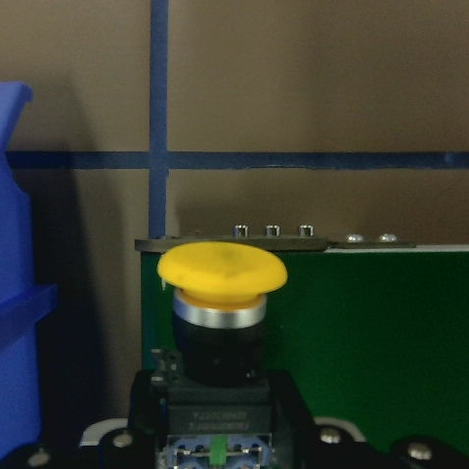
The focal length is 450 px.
the yellow button estimated length = 4.2 centimetres
